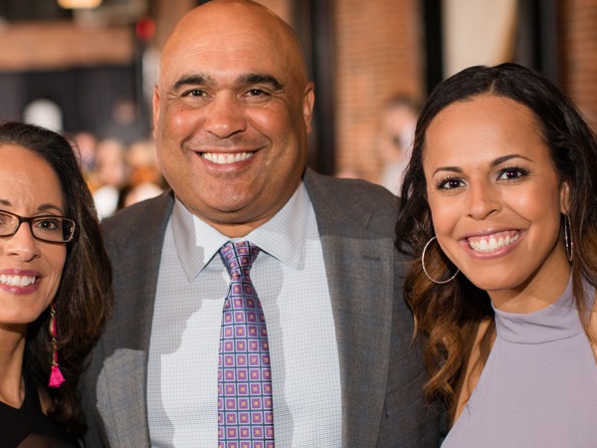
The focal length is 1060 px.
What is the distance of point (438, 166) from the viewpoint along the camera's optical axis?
1954 mm

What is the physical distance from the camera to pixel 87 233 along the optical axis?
219cm

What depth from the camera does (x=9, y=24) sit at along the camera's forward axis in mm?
18060

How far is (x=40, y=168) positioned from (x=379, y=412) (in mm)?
824

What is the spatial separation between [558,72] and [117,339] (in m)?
4.91

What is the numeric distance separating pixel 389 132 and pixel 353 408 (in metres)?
5.25

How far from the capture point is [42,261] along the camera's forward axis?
2.02 meters

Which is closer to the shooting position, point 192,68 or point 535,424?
point 535,424

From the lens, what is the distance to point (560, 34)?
260 inches

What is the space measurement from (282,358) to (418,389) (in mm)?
286

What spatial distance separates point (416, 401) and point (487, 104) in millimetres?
622

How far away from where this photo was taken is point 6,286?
197 centimetres

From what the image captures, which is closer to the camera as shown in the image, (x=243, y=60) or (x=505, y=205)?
(x=505, y=205)

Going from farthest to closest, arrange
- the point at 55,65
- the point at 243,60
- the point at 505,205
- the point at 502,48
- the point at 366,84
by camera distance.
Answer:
1. the point at 55,65
2. the point at 366,84
3. the point at 502,48
4. the point at 243,60
5. the point at 505,205

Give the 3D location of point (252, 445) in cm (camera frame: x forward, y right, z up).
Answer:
(209, -9, -44)

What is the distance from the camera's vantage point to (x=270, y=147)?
225cm

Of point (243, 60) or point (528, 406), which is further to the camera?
point (243, 60)

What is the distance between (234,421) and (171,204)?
0.56m

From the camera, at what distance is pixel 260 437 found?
2.09 metres

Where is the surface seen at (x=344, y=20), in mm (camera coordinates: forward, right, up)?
(10079, 436, 1927)

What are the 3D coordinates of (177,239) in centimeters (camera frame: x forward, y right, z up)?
(232, -27, -3)

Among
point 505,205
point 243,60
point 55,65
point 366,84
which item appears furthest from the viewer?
point 55,65

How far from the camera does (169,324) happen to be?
2.23 m
